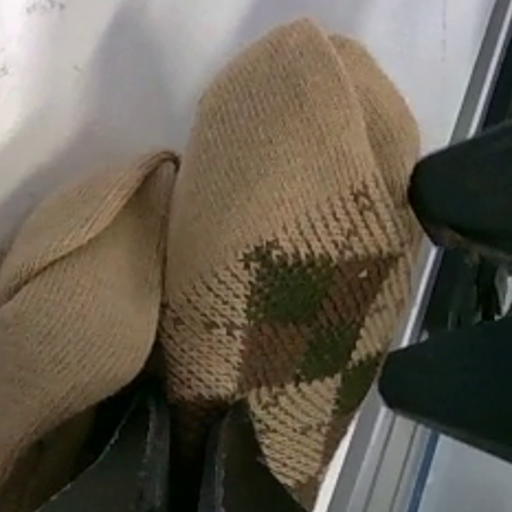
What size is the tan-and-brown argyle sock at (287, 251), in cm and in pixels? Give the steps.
Actual size ≈ 6.0 cm
Opposite edges: (240, 399), (355, 43)
Size in the image = √((355 − 240)² + (399 − 43)²) = 374 px
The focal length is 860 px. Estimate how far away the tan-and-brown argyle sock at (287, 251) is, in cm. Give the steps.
Depth = focal length × actual size / size in the image = 860 × 6.0 / 374 = 13.8 cm
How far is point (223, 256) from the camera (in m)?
0.129
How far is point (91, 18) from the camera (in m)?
0.156
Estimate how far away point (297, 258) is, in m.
0.132
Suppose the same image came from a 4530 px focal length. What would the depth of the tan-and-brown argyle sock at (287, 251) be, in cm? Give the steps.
Depth = focal length × actual size / size in the image = 4530 × 6.0 / 374 = 72.7 cm
